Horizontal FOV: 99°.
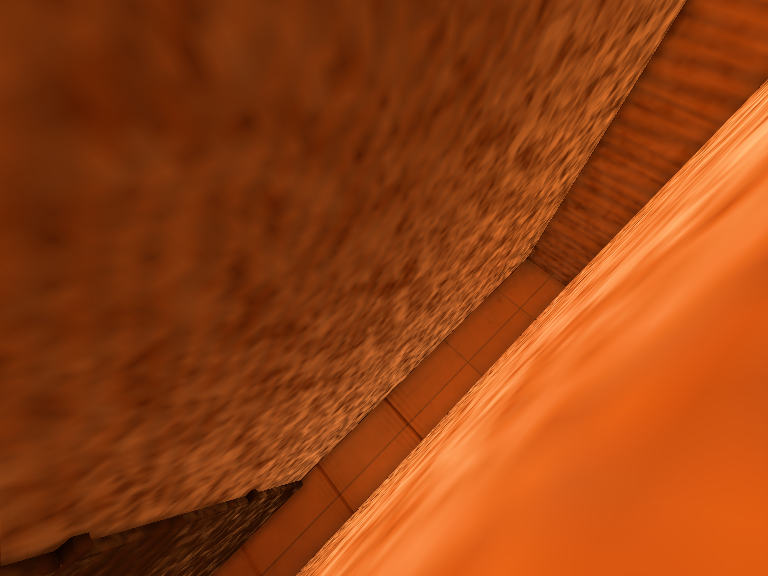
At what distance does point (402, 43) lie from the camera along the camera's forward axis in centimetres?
25.6

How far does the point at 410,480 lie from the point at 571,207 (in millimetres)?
1293

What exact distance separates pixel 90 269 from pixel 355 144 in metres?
0.214

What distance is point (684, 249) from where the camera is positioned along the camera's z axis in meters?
0.081

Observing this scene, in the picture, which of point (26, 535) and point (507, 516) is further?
point (26, 535)

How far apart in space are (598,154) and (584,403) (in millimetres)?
1247

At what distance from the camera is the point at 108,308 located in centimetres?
23.0

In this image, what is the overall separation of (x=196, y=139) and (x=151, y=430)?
0.329 meters

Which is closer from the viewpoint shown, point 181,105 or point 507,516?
point 507,516

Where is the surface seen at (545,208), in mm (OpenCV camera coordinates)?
(545, -268, 1105)

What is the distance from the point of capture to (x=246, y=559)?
1.161 metres

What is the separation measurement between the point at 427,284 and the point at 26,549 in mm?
672

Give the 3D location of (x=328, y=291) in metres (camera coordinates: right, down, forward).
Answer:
(-0.074, 0.005, 0.434)

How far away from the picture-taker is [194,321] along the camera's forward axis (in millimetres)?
297

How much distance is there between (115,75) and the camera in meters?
0.154

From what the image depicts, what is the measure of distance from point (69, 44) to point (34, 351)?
7.40 inches

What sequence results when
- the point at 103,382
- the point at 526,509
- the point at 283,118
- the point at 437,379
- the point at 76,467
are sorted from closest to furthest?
1. the point at 526,509
2. the point at 283,118
3. the point at 103,382
4. the point at 76,467
5. the point at 437,379

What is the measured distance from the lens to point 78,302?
212 mm

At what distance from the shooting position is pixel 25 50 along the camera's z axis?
0.429 feet

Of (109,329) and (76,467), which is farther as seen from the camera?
(76,467)

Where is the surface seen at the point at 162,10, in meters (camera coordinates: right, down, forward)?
(-0.102, -0.128, 0.151)

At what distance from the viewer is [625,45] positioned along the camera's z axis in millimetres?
608

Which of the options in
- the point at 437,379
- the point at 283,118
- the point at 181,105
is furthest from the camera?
the point at 437,379
